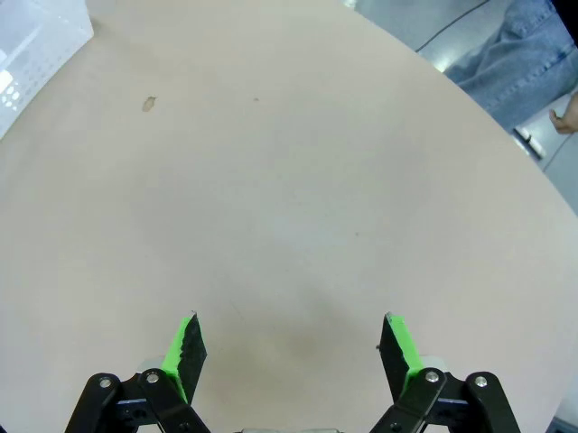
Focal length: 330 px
deeper object, the spot at column 416, row 313 vs the spot at column 562, row 219:
spot at column 562, row 219
the spot at column 214, row 224 depth value (inches):
9.9
Euclidean distance the spot at column 269, row 152 to the spot at column 28, row 309 (inches):
10.1
proximity winner the spot at column 118, row 312 vs the spot at column 269, row 152:
spot at column 118, row 312
